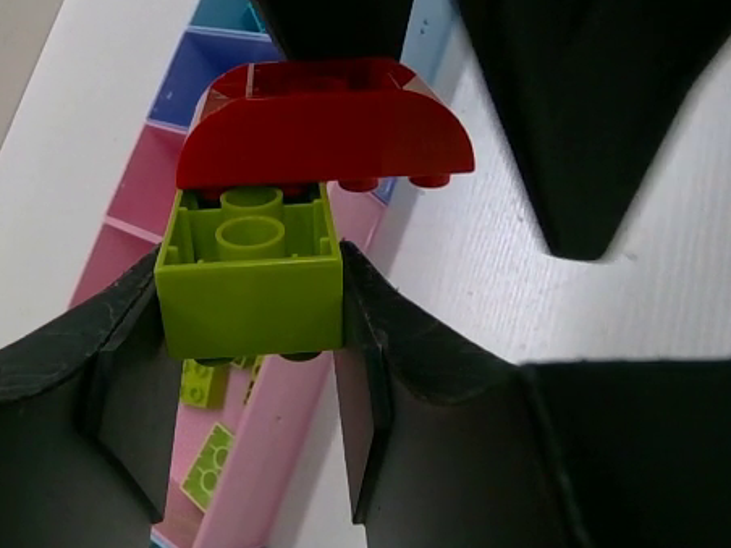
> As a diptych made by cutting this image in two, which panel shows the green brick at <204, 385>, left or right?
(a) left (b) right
a
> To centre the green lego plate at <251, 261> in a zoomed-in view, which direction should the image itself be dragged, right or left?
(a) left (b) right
b
